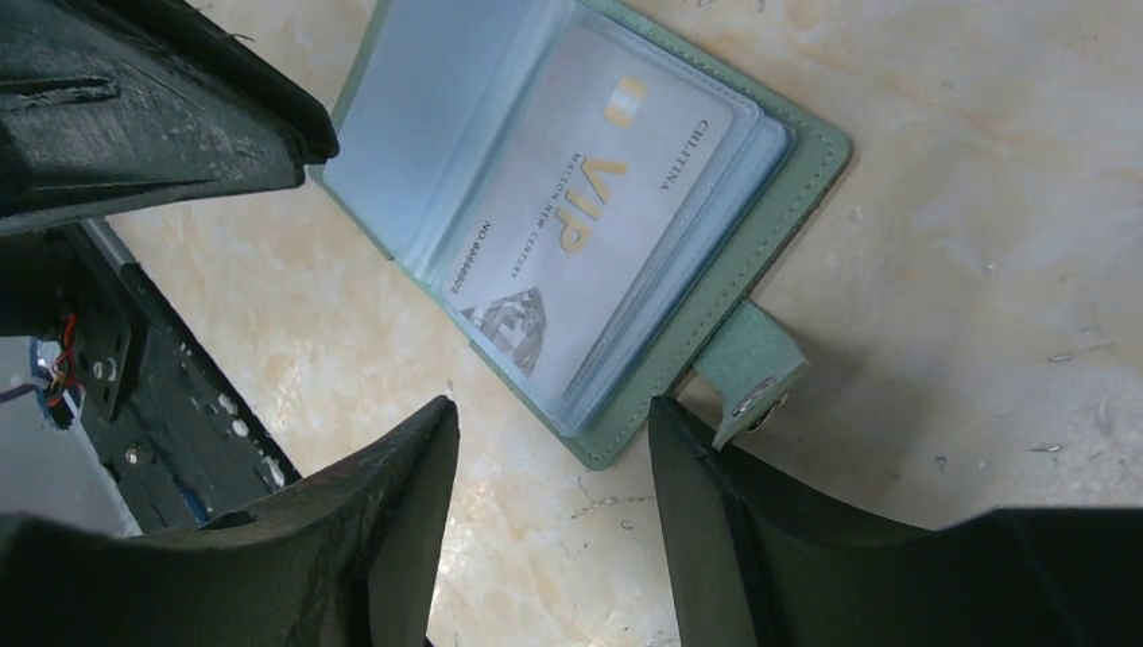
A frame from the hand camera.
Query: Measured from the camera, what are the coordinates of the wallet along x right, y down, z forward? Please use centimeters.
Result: [0.2, -3.9, 15.1]
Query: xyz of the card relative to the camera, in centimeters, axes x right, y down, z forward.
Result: [1.2, -5.0, 14.4]
